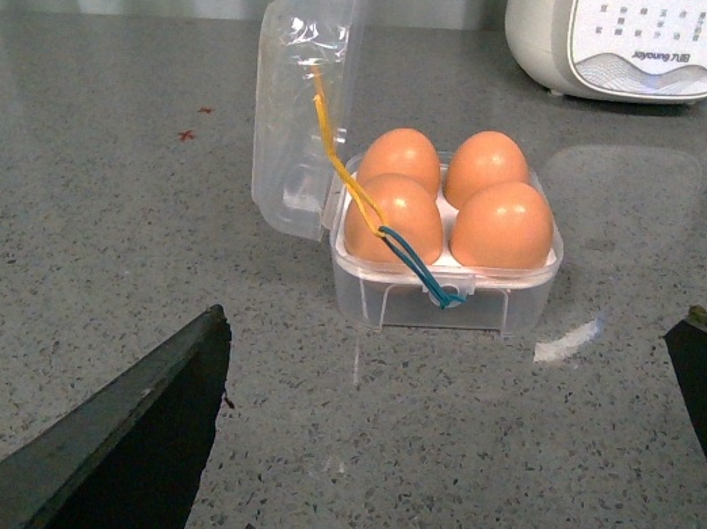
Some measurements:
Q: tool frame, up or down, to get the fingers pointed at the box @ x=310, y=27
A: up
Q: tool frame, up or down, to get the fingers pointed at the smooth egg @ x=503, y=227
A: down
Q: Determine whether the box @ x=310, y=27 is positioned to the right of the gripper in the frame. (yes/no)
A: no
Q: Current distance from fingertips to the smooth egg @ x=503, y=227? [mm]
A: 117 mm
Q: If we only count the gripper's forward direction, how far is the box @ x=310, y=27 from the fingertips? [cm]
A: 9.3 cm
